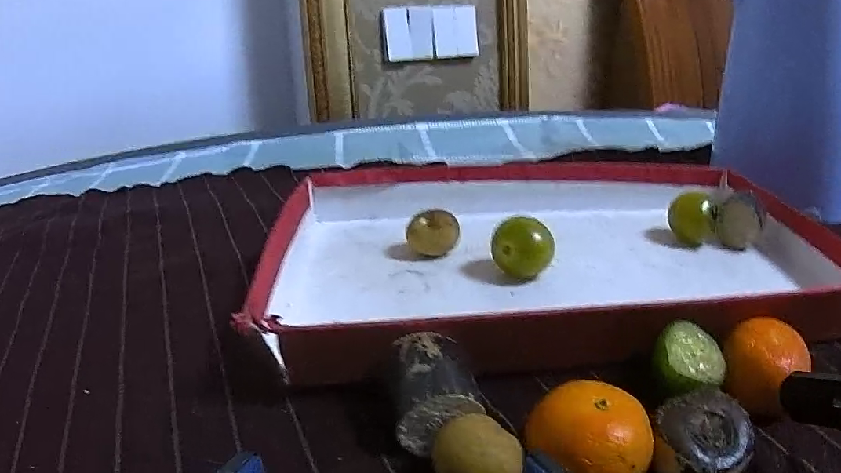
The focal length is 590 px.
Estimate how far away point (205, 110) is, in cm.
90.8
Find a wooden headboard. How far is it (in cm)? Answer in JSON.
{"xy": [672, 24], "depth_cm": 101.0}
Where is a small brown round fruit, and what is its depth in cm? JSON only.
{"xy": [476, 456], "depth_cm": 17.8}
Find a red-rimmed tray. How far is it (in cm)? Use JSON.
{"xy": [341, 286], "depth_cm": 31.2}
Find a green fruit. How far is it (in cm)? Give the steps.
Location: (524, 248)
Endpoints: (499, 224), (544, 268)
Size in the image = sqrt((544 - 499)**2 + (268 - 224)**2) = 63 px
True size ~ 3.3 cm
Distance = focal length * true size / size in the image = 590 * 3.3 / 63 = 30.9 cm
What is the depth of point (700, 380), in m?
0.202
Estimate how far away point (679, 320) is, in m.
0.224
